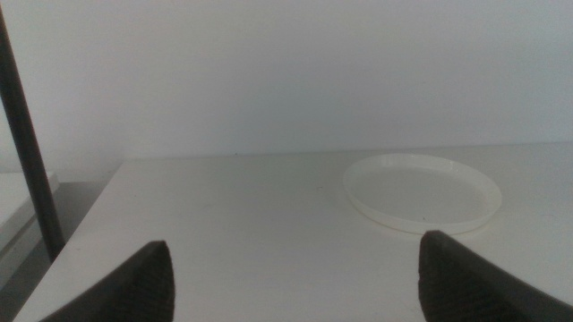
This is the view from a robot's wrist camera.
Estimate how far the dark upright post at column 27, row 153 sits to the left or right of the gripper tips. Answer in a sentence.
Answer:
The left/right displacement of the dark upright post at column 27, row 153 relative to the tool tip is 10.3 inches to the left.
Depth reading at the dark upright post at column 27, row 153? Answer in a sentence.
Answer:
The dark upright post at column 27, row 153 has a depth from the camera of 15.9 inches.
